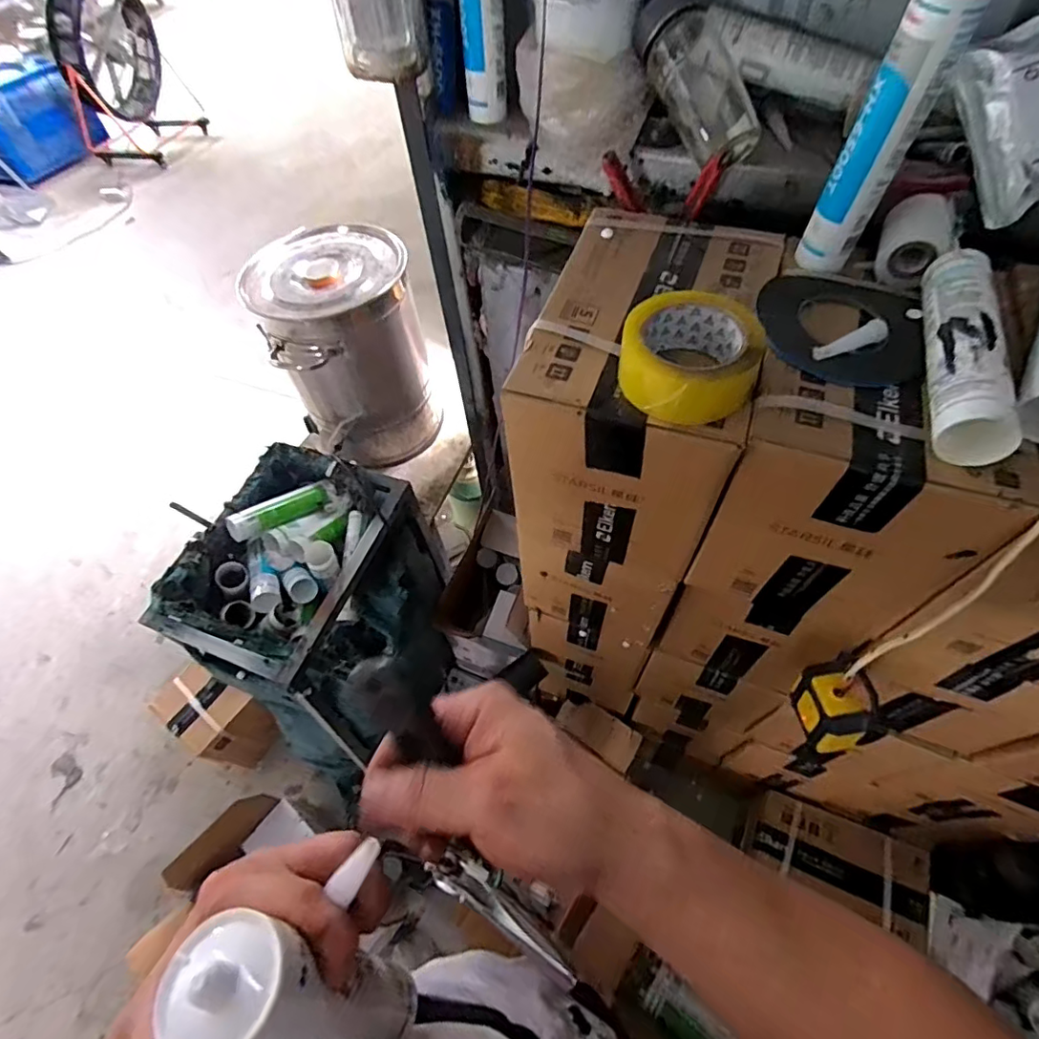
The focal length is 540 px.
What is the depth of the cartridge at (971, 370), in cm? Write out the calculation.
Endpoints: (958, 248), (978, 467)
Physical size ≈ 17.9 cm
Size in pixels = √((978 − 958)² + (467 − 248)²) = 220 px
Depth = focal length × physical size / size in pixels = 540 × 17.9 / 220 = 43.9 cm
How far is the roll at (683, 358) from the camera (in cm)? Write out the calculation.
Endpoints: (618, 354), (765, 354)
Physical size ≈ 12.0 cm
Size in pixels = 765 − 618 = 147 px
Depth = focal length × physical size / size in pixels = 540 × 12.0 / 147 = 44.1 cm
